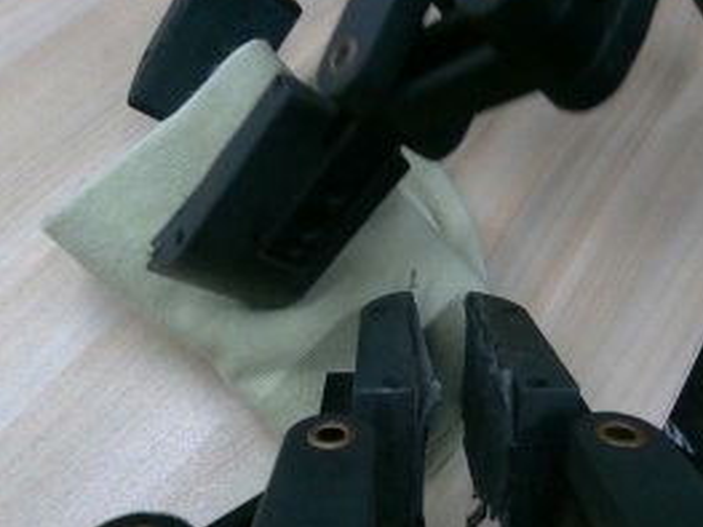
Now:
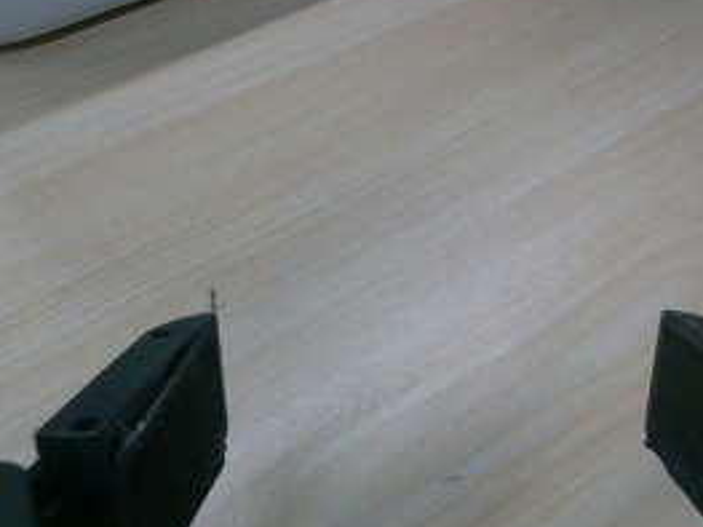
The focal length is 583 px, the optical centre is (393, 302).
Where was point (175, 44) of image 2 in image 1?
out of view
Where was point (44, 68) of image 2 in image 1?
out of view
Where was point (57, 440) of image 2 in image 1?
on the gripper
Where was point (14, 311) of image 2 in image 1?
out of view
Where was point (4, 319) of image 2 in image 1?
out of view
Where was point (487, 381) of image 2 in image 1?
out of view
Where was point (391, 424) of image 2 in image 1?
out of view
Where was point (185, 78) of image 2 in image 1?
out of view
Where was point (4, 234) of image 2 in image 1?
out of view
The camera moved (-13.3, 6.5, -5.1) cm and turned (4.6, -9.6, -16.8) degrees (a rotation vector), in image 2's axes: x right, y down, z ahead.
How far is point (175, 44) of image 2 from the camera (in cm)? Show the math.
Same point in image 1: out of view, so can't triangulate
Estimated depth ≈ 18.9 cm
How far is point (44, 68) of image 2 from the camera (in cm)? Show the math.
Same point in image 1: out of view, so can't triangulate
Estimated depth ≈ 18.0 cm
